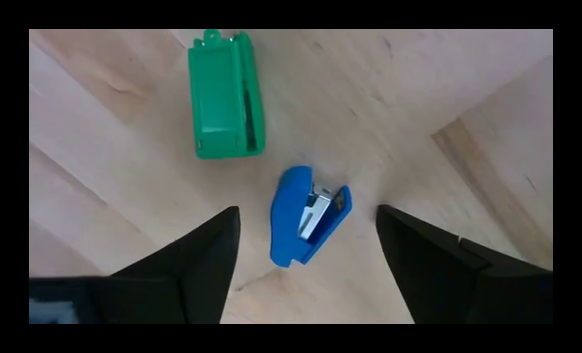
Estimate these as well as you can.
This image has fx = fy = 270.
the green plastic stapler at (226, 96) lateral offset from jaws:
1.1 inches left
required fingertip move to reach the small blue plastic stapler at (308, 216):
0.2 inches left, then 0.3 inches up, then 0.3 inches back
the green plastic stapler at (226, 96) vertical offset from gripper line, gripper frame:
2.0 inches up
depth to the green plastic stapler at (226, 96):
3.0 inches
